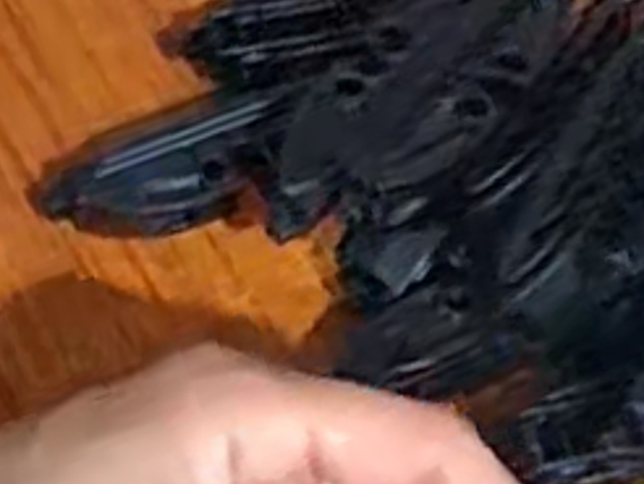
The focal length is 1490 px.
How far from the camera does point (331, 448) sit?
240mm

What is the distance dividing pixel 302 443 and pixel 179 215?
0.10 meters

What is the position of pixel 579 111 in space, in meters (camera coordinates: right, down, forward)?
(0.054, -0.028, 0.313)

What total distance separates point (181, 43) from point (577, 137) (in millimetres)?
100

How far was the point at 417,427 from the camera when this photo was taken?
0.24 m

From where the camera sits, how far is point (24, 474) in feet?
0.72

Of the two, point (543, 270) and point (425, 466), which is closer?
point (425, 466)

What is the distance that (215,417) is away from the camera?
235 millimetres

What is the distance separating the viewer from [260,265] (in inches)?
12.90

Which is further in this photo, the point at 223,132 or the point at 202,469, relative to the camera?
the point at 223,132

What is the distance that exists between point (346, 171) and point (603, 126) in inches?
2.12

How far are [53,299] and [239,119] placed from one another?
56mm

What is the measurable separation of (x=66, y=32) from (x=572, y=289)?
0.14m

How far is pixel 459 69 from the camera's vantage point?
32.3cm

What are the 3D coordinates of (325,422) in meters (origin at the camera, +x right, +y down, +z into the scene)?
(0.001, 0.029, 0.240)

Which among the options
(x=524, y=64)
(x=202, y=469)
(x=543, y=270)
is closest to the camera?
(x=202, y=469)

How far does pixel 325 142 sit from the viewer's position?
31.6 centimetres

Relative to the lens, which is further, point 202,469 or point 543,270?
point 543,270

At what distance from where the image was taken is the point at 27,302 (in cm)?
31.8

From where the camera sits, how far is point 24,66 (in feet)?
1.14

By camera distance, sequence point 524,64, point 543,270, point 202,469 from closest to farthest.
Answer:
point 202,469 → point 543,270 → point 524,64

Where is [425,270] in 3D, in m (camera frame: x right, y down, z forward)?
(0.022, 0.006, 0.315)
